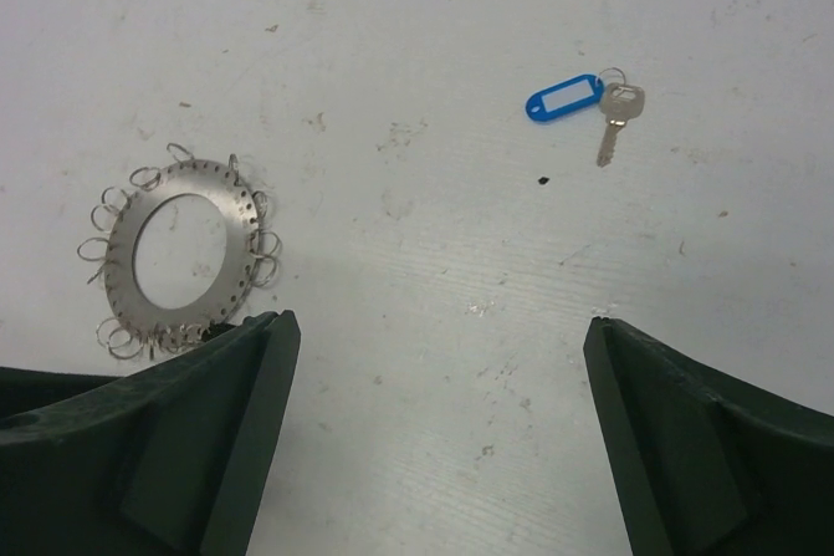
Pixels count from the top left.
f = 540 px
Input: How far to the side of the end effector does the small silver key at column 620, row 102 lie? A rough figure will do.
Output: 0.11 m right
Input: How far must I translate sideways so my jaws align with the blue tag at column 573, row 95? A rough figure will do.
Output: 0.08 m right
Input: How far ahead of the fingertips, along the gripper's axis, is the blue tag at column 573, row 95? A rough figure will do.
Output: 0.21 m
